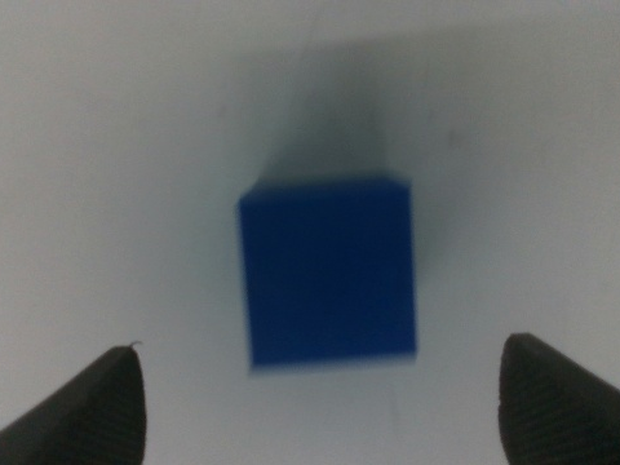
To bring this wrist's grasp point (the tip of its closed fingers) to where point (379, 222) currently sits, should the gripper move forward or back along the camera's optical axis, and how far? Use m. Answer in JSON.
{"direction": "forward", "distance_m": 0.053}

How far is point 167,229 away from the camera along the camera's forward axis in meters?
0.219

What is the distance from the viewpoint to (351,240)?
173 mm

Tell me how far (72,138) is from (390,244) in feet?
0.398

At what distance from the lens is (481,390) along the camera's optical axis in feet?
0.743

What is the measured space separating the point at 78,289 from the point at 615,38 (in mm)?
212

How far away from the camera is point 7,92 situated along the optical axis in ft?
0.677

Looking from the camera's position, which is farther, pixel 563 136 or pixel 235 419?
pixel 235 419

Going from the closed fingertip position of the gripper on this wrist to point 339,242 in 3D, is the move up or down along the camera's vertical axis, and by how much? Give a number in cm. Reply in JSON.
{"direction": "up", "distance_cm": 2.8}

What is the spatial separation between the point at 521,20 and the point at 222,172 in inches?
4.59

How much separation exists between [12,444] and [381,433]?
0.564 feet

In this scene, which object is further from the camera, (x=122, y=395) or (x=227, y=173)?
(x=227, y=173)

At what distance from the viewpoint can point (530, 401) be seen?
10.5 cm

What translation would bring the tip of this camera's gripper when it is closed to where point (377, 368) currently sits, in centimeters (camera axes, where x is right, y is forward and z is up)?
(2.4, 10.6, -2.1)

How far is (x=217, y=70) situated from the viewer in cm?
20.6

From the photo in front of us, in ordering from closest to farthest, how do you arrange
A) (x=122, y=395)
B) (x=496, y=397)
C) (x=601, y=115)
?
(x=122, y=395)
(x=601, y=115)
(x=496, y=397)

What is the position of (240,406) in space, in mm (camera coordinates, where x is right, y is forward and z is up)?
(-27, 229, -68)

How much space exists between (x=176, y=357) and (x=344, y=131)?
107 mm

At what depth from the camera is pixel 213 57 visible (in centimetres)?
20.5

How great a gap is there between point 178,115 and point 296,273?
0.077 meters

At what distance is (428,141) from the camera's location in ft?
0.687

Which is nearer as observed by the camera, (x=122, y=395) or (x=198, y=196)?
(x=122, y=395)

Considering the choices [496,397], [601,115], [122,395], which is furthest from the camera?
[496,397]

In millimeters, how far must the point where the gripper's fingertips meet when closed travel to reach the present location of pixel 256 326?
62

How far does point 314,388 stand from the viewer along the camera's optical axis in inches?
8.95

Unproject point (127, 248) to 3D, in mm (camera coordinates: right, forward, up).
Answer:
(-69, 219, -6)

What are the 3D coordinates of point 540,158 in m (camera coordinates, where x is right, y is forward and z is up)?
(0.082, 0.210, 0.026)
